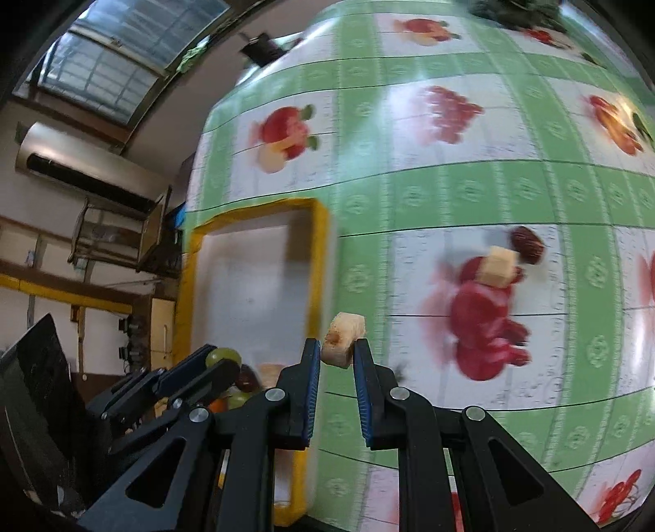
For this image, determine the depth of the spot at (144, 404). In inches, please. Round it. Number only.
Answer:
5
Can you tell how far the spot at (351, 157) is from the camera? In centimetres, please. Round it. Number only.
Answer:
23
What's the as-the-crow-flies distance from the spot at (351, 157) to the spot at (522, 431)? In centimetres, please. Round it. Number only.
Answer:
29
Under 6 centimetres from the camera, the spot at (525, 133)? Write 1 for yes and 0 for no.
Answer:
0
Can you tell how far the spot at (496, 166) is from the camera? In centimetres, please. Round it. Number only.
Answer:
16
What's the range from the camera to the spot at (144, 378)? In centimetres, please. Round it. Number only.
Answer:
14
